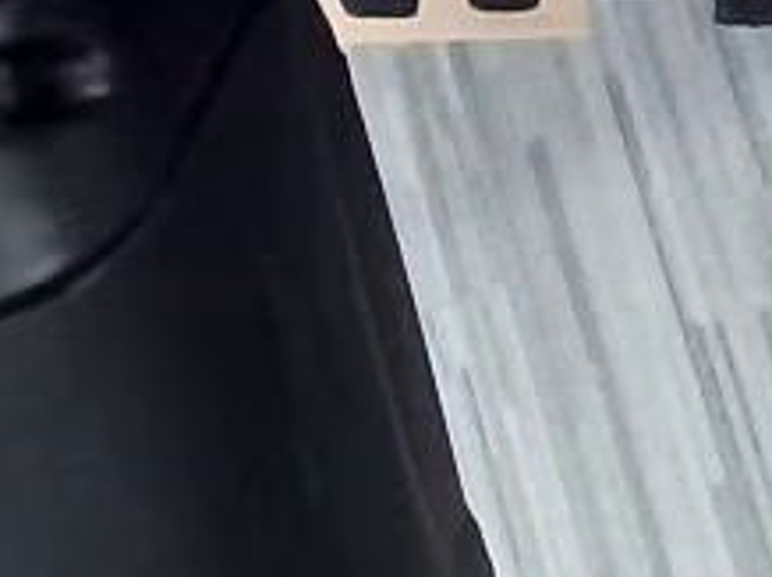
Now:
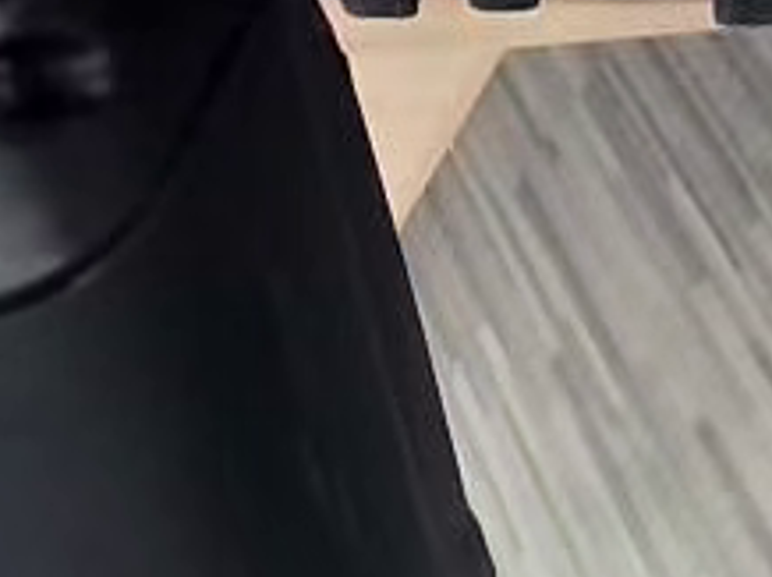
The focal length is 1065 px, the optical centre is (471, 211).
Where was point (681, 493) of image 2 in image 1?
[504, 211]
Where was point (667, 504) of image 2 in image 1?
[488, 218]
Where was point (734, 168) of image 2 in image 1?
out of view
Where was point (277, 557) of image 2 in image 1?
on the gripper
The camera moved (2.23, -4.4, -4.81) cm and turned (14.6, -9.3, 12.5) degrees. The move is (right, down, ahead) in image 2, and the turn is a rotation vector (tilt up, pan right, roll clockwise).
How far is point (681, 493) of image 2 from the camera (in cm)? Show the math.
Same point in image 1: (504, 211)
Lens distortion: small
Corrected for the turn = (504, 211) rotated by (-14.6, 9.3, -12.5) degrees = (713, 462)
Disparity in x = 713 - 681 = 32 px
Pixels from centre = 713 - 471 = 242 px
Depth = (focal length * move right - pixels from centre * move ahead) / disparity = (1065 * 2.23 - 242 * (-4.81)) / 32 = (2374.95 - (-1164.02)) / 32 = 3538.97 / 32 = 110.6 cm
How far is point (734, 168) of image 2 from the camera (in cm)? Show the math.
Same point in image 1: out of view, so can't triangulate
Depth by eye ~ 98.8 cm
